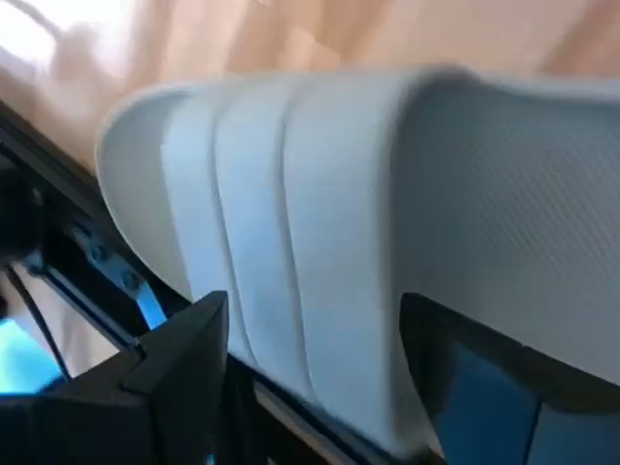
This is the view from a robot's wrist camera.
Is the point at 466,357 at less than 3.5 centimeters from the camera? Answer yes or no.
No.
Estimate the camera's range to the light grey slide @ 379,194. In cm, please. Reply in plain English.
Looking through the camera, the light grey slide @ 379,194 is about 8.3 centimeters away.
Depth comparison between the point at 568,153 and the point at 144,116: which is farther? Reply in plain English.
Between the point at 568,153 and the point at 144,116, the object deeper in the scene is the point at 144,116.
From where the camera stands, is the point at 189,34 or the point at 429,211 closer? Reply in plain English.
For the point at 189,34 versus the point at 429,211, closer to the camera is the point at 429,211.
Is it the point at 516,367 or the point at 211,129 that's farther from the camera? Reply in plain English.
Of the point at 516,367 and the point at 211,129, the one sitting further away is the point at 211,129.
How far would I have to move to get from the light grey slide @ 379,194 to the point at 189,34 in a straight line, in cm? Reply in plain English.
Straight-line distance, the light grey slide @ 379,194 to the point at 189,34: 11.4 centimeters.
